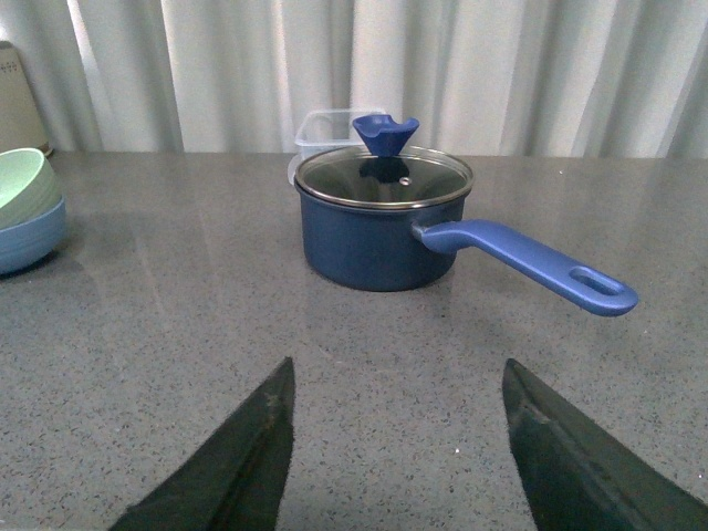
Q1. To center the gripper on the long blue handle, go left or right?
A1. right

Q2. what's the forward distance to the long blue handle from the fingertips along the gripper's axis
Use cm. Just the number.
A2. 15.7

